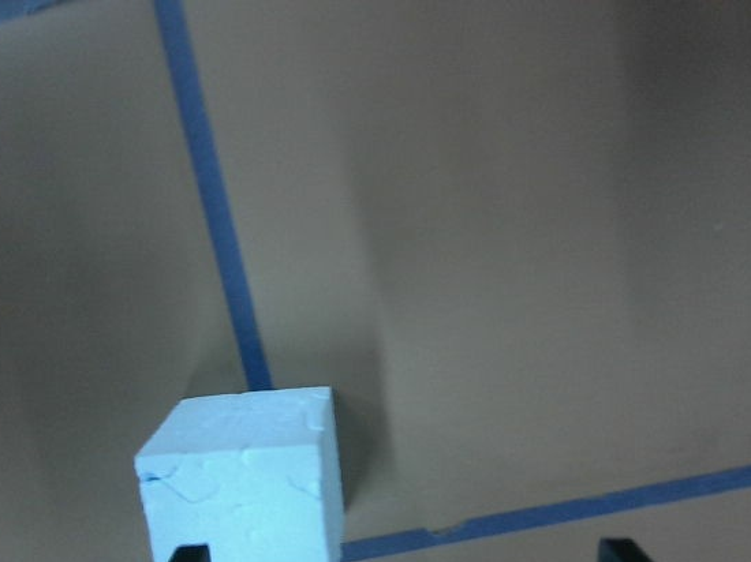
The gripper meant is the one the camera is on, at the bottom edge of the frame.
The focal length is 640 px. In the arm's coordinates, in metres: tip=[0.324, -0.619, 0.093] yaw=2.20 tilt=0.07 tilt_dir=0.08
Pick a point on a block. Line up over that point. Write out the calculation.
Block: at (236, 471)
Spot straight below the gripper: (391, 427)
Offset right in the image ≈ -0.050 m
Offset up in the image ≈ 0.006 m (measured in the arm's xy plane; from this camera angle, the point appears below the landing spot)
Image right, in the arm's axes = (cos(yaw), sin(yaw)) = (cos(2.20), sin(2.20)) = (-0.589, 0.808)
Image up, in the arm's axes = (-sin(yaw), cos(yaw)) = (-0.808, -0.589)
Move = offset right × image right + offset up × image up = -0.050 × (-0.589, 0.808) + 0.006 × (-0.808, -0.589) = (0.025, -0.044) m
Target = tip + move = (0.324, -0.619) + (0.025, -0.044) = (0.349, -0.663) m
Distance to move = √(0.025² + (-0.044)²) = 0.051 m
Lined up to begin with (within 0.02 m)? 0.051 ≥ 0.02, so no
